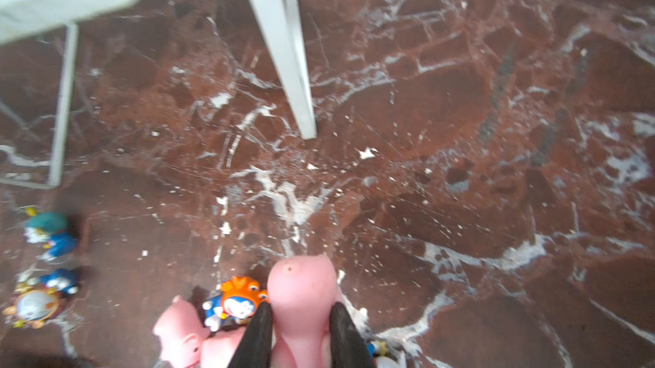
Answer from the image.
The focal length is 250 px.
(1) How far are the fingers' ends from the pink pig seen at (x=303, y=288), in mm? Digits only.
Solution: 10
